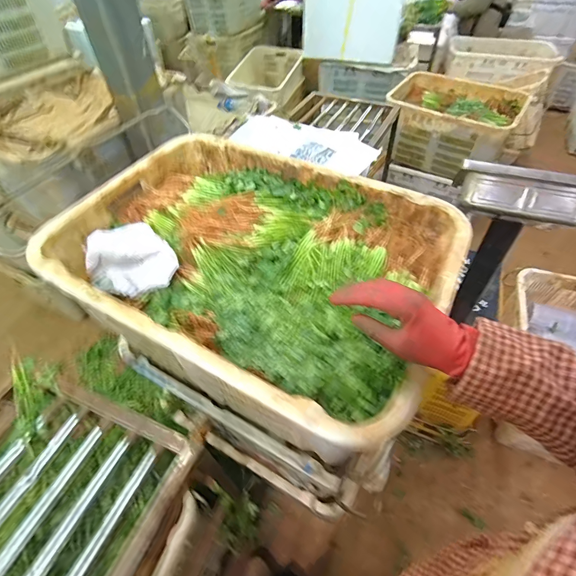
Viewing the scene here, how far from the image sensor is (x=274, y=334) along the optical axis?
1.768ft

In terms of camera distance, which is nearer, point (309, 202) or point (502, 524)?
point (309, 202)

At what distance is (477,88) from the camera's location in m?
2.29

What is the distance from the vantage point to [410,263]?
22.93 inches

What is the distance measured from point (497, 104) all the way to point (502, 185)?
1.87 meters

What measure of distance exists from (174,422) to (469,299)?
98.0 centimetres

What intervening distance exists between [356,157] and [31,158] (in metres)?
1.06

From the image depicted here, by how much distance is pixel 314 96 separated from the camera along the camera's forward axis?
1877mm

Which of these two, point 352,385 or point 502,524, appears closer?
point 352,385

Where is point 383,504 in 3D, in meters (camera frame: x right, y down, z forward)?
(0.362, 0.817, 1.248)

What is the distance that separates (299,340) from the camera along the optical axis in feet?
1.70

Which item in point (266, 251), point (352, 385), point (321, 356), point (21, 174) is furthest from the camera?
point (21, 174)

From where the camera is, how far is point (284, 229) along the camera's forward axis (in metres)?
0.64

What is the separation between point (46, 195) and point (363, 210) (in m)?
0.93

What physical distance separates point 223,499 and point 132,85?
1161mm

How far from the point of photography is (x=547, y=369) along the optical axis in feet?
1.08

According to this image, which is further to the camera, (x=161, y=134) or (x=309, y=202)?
(x=161, y=134)

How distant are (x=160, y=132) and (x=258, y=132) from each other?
0.50 m

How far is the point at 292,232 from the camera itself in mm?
634

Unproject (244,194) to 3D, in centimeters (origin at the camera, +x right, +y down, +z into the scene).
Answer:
(-8.9, -19.2, 67.7)

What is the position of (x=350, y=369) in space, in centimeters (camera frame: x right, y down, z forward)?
(8.7, 11.2, 45.7)

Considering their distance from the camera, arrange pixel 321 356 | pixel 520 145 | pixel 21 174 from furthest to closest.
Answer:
1. pixel 520 145
2. pixel 21 174
3. pixel 321 356

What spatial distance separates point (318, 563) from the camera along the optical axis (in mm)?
1186
